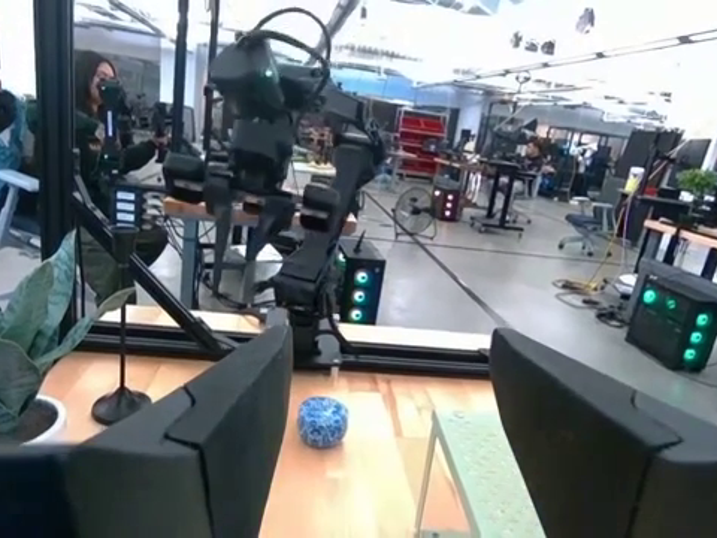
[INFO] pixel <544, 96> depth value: 512.5 centimetres
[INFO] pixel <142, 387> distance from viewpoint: 65.2 centimetres
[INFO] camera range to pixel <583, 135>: 513.0 centimetres
